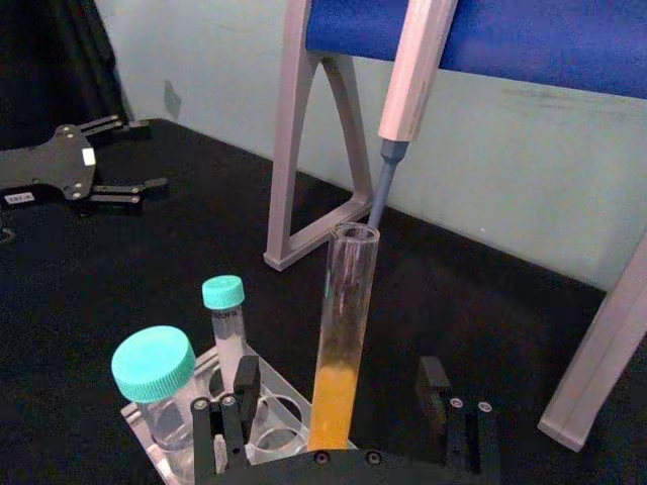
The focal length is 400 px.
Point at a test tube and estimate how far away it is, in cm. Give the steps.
Position in the image: (345, 313)
Edge pixels: (320, 334), (363, 341)
Span in pixels = sqrt((363 - 320)**2 + (341 - 334)**2) = 44 px
Real span ~ 1.8 cm
Depth = focal length * real span / span in pixels = 400 * 1.8 / 44 = 16.4 cm
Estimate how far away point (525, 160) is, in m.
0.367
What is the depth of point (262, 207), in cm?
51.7
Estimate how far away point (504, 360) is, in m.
0.312
